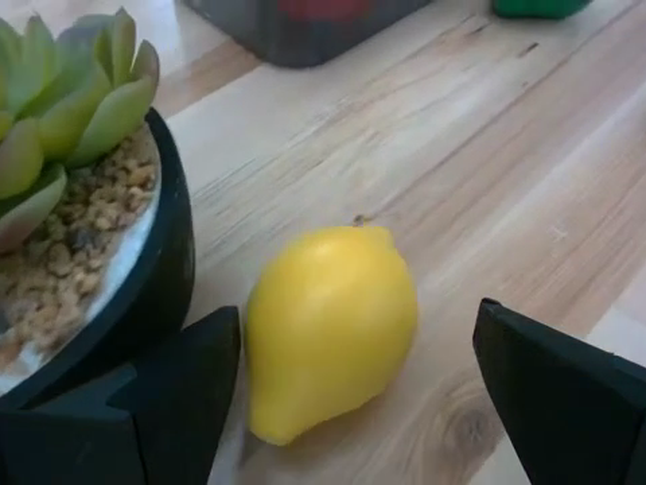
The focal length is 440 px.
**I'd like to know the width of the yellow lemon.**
The yellow lemon has a width of 4.2cm.

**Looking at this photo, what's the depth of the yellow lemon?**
The camera depth at the yellow lemon is 9.9cm.

